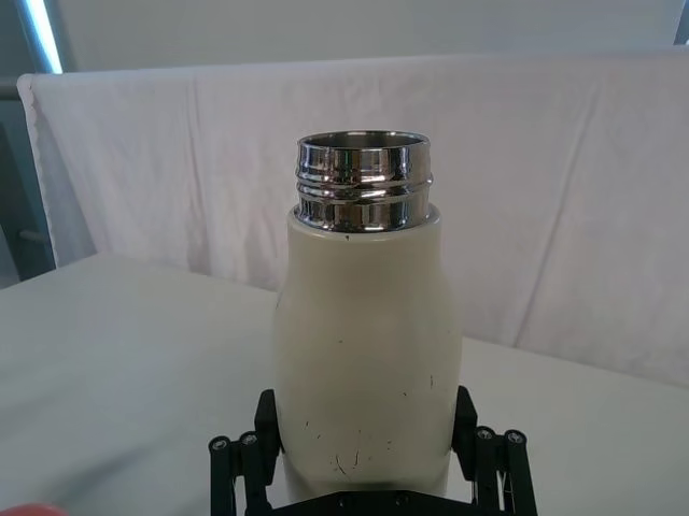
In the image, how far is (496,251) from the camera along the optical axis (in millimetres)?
505

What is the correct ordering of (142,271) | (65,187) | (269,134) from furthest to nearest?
(65,187)
(142,271)
(269,134)

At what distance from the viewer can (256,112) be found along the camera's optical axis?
0.603 metres

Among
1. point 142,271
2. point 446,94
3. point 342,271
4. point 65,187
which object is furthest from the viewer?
point 65,187

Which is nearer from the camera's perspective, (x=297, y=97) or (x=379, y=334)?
(x=379, y=334)

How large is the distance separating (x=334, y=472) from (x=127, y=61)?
1.141m

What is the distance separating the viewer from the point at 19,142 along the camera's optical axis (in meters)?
0.982

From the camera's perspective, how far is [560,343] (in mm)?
510

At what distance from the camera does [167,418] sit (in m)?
0.388

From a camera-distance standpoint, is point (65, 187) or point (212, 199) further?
point (65, 187)

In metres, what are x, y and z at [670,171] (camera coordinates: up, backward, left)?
(0.090, -0.406, -0.311)

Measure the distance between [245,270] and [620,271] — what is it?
54.1cm

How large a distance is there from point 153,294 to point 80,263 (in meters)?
0.215

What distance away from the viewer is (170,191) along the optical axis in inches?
29.17

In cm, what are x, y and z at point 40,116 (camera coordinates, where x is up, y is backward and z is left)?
(28.5, -80.6, 59.1)

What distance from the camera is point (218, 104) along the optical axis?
630 millimetres

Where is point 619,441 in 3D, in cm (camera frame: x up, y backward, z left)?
(-15.0, -35.6, -23.0)

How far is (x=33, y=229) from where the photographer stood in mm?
1084

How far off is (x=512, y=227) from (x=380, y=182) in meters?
0.414

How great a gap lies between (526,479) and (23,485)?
0.373m

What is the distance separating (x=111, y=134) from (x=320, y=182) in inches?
31.11

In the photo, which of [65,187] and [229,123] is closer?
[229,123]

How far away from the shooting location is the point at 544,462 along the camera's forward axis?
33.7 cm
